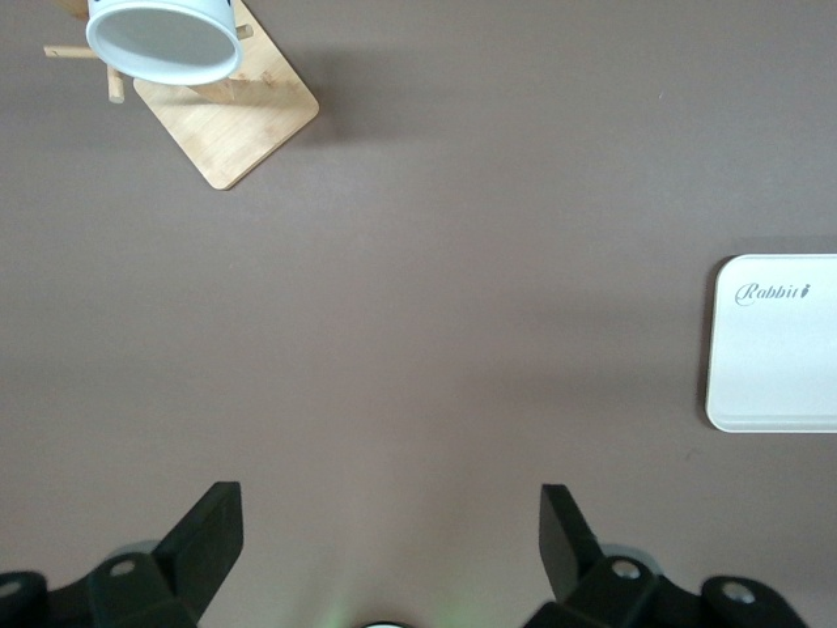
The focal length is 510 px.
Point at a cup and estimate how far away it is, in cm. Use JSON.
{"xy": [164, 38], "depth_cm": 34.8}
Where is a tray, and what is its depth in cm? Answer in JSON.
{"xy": [778, 344], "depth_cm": 61.5}
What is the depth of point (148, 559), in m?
0.108
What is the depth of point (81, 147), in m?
0.606
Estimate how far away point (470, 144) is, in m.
0.593
